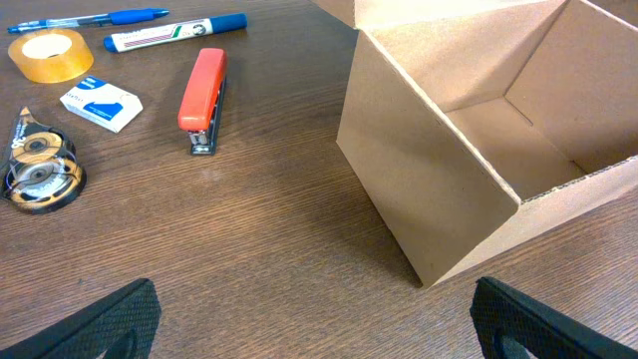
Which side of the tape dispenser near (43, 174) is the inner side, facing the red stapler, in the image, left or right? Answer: right
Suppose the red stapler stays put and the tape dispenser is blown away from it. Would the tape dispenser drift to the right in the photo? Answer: no
